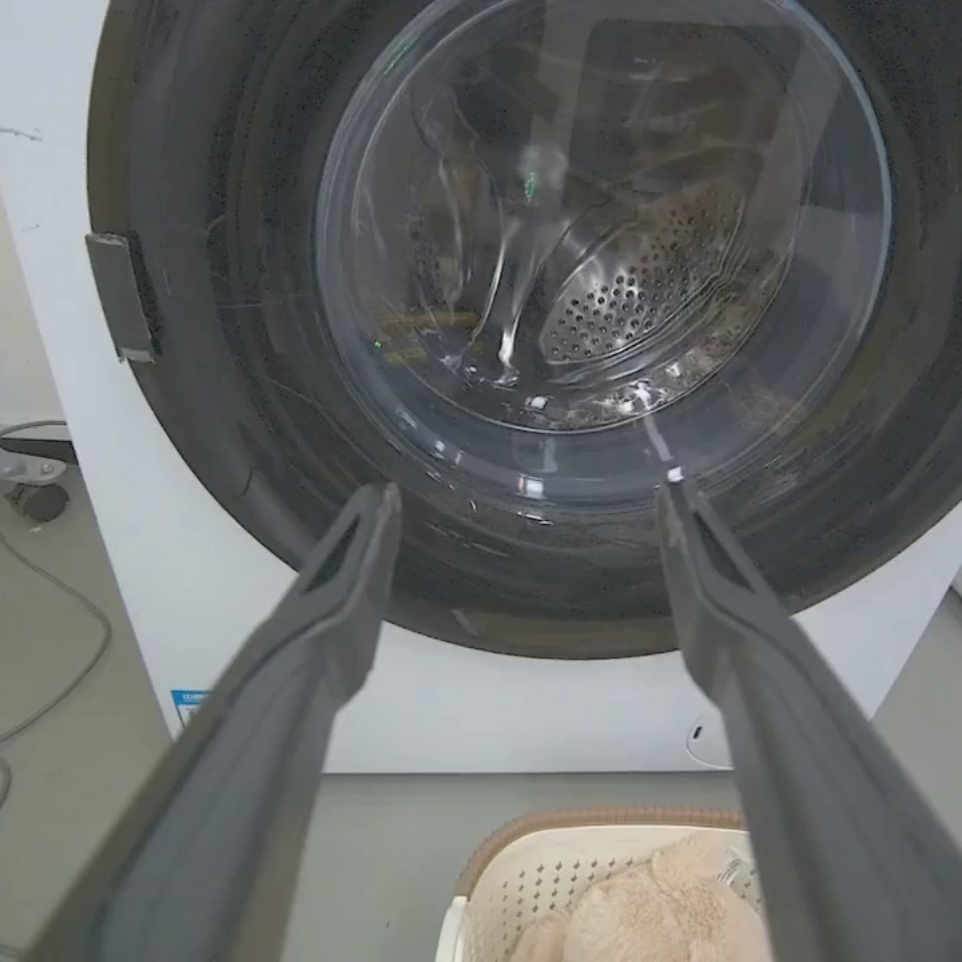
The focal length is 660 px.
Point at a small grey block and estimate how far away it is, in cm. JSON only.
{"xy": [122, 294], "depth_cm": 30.8}
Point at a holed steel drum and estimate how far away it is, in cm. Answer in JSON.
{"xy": [627, 286], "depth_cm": 41.4}
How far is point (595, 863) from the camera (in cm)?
44.9
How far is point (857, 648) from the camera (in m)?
0.527
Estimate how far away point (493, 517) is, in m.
0.422
